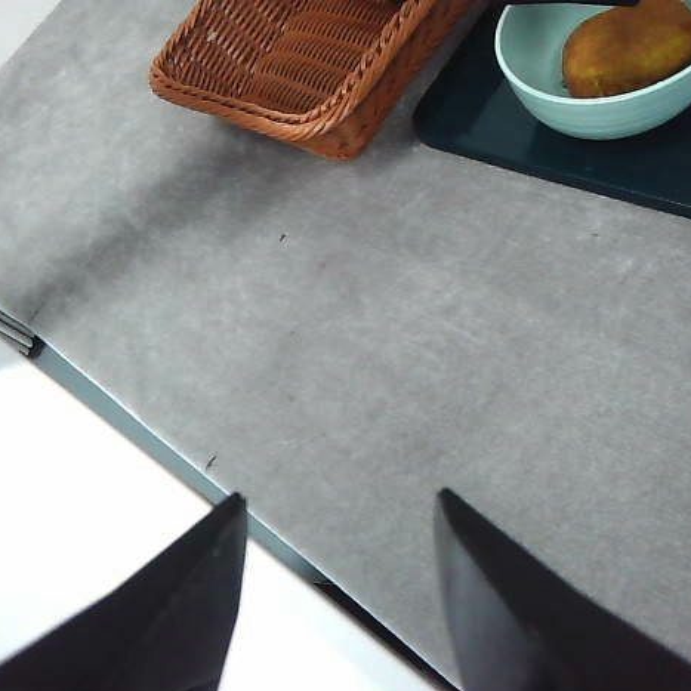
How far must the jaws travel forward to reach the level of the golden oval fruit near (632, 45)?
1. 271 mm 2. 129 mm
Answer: 1. 271 mm
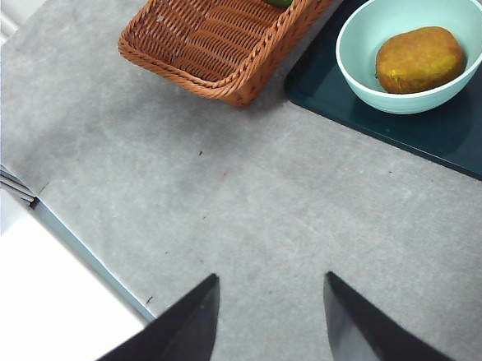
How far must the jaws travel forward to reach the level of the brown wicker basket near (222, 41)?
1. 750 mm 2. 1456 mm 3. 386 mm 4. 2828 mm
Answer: 3. 386 mm
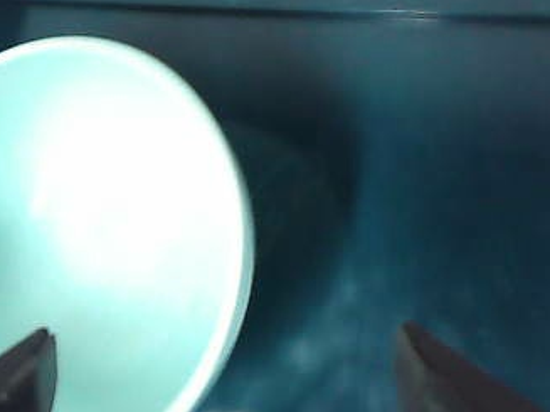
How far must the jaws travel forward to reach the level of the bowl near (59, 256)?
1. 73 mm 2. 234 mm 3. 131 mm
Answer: 3. 131 mm
